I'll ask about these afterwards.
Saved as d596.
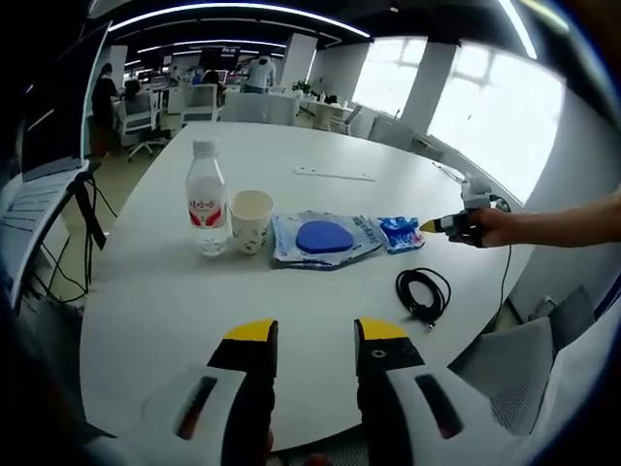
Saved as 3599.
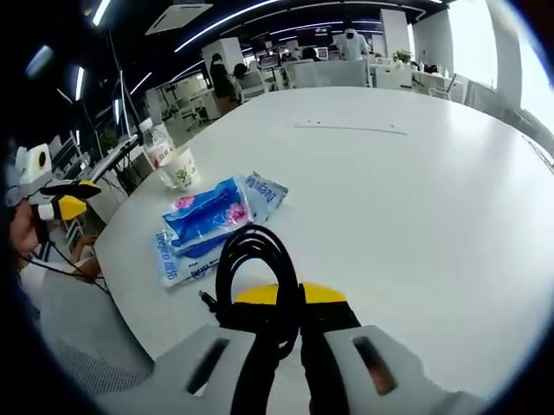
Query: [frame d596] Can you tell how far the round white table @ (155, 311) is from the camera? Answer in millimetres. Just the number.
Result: 190
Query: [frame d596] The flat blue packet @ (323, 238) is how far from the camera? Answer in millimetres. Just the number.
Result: 365
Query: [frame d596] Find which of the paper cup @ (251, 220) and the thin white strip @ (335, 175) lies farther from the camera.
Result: thin white strip
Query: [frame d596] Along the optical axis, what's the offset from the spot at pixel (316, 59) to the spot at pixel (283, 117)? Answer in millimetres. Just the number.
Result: -3476
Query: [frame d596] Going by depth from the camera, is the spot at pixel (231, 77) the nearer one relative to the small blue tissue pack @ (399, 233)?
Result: No
